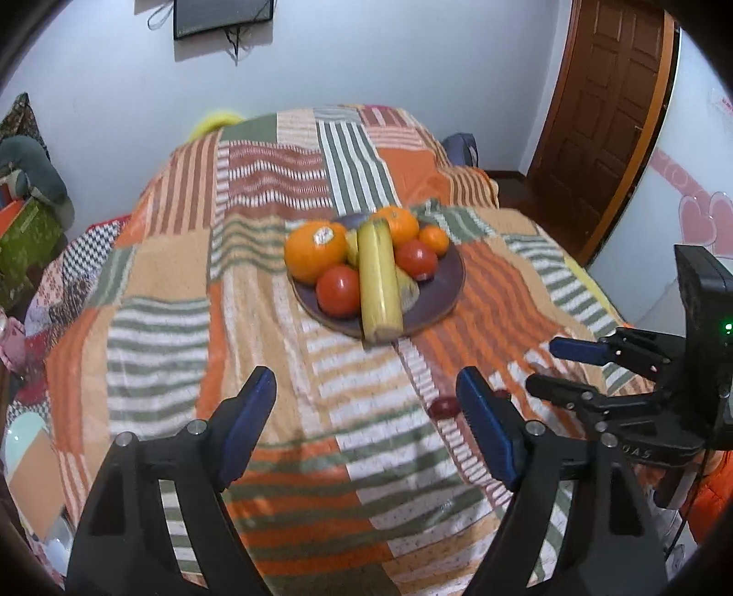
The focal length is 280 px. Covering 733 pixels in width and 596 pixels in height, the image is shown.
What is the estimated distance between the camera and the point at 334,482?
0.17 meters

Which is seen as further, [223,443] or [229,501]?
[229,501]

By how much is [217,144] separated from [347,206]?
10.54 inches

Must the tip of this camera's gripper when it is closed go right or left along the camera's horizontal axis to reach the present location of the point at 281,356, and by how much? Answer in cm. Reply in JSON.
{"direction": "left", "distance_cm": 7.6}

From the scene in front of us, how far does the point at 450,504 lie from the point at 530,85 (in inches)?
88.90

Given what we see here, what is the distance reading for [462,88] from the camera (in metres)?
1.22

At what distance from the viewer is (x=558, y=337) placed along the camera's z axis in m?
0.18

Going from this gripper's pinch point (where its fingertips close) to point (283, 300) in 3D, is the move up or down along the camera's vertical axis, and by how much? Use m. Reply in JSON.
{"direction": "up", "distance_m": 0.030}

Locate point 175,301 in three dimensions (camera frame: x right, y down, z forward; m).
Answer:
(-0.221, 0.006, 0.269)

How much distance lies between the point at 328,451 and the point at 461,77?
5.717ft

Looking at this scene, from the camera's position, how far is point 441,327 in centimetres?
26.0

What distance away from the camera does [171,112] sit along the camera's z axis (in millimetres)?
771

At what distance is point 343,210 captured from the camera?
0.41m

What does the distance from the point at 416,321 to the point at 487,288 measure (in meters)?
0.10

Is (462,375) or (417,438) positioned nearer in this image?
(462,375)

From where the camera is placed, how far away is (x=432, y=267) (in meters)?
0.29

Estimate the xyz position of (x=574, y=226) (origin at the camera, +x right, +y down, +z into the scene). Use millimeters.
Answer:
(1505, -502, 1595)

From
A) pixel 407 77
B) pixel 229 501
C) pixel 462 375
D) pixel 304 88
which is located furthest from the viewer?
pixel 407 77

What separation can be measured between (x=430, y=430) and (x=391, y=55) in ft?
4.79

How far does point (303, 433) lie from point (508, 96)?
2067 mm

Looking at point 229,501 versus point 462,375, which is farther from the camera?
point 229,501

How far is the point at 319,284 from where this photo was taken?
0.850 feet

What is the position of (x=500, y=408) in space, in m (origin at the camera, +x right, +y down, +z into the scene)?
(0.045, 0.038, 0.082)

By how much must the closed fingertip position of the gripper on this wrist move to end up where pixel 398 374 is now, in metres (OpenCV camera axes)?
(0.026, 0.032, 0.101)

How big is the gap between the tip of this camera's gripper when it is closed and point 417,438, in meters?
0.10

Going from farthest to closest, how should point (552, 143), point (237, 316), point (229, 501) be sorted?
point (552, 143), point (237, 316), point (229, 501)

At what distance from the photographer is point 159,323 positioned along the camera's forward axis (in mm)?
241
